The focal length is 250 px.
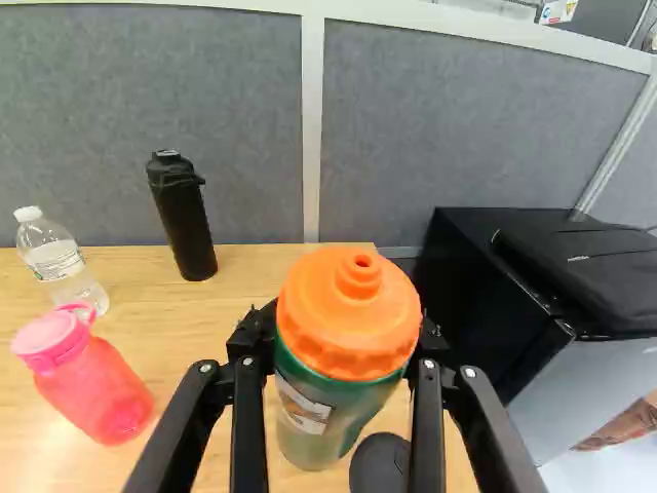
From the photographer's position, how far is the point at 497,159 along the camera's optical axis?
63.6cm

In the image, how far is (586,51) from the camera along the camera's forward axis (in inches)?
20.12

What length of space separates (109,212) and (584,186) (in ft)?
4.259

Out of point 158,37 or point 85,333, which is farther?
point 158,37

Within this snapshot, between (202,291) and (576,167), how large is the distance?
1023 mm

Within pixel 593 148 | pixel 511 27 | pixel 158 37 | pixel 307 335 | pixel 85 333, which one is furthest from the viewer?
pixel 593 148

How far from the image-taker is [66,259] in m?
0.352

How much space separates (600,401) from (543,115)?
0.665 m

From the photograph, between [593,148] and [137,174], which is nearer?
[137,174]

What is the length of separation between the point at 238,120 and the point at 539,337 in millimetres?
665

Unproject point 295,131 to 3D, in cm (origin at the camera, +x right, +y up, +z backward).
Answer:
(-9.1, 26.5, -52.1)

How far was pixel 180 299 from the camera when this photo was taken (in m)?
0.466

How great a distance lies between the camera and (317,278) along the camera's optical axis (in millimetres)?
101

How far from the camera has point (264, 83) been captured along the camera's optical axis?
46.7cm

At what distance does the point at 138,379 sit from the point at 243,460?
0.308m

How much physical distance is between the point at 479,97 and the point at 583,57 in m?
0.247

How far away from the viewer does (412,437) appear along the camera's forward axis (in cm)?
9.3

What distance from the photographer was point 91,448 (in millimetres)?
270

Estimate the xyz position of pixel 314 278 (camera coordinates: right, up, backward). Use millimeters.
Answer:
(-10, -9, -101)

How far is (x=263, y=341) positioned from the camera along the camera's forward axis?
0.423ft

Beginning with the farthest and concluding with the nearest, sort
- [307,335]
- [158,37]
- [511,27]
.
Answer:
1. [511,27]
2. [158,37]
3. [307,335]

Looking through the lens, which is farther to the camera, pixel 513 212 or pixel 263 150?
pixel 513 212

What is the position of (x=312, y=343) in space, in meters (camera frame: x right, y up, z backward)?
(-0.009, -0.031, -0.089)
